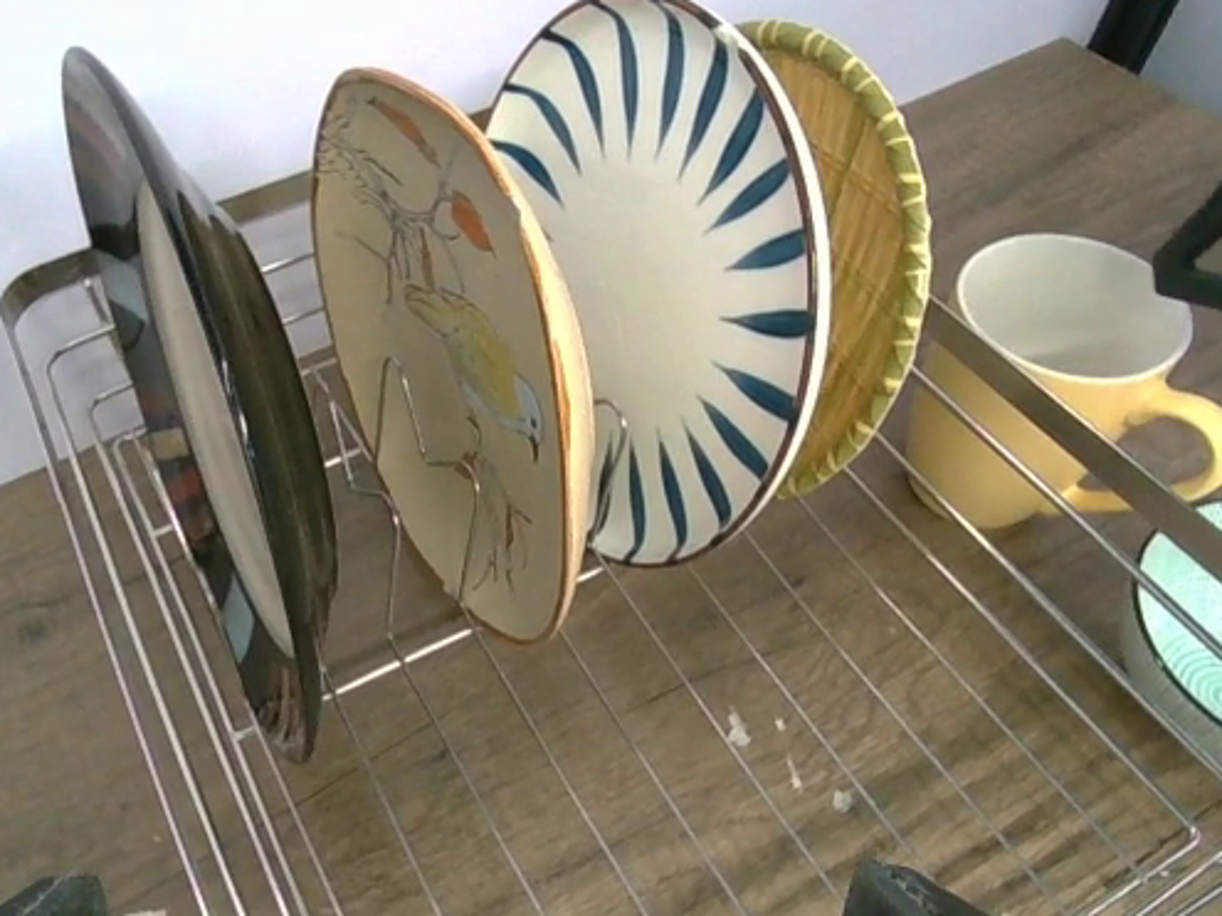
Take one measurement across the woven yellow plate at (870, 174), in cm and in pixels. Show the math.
True span: about 13.7 cm
Edges: (828, 35), (863, 448)
Span in pixels = sqrt((863 - 828)^2 + (448 - 35)^2) = 414 px
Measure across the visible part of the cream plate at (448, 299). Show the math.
True span: about 18.0 cm
Edges: (387, 74), (535, 637)
Span in pixels = sqrt((535 - 387)^2 + (637 - 74)^2) = 582 px
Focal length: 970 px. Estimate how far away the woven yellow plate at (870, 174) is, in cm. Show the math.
Depth = focal length * true span / span in pixels = 970 * 13.7 / 414 = 32.1 cm
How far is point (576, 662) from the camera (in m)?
0.399
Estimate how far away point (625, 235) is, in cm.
35.3
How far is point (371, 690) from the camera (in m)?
0.398
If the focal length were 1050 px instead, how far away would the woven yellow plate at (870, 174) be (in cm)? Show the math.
Depth = focal length * true span / span in pixels = 1050 * 13.7 / 414 = 34.7 cm
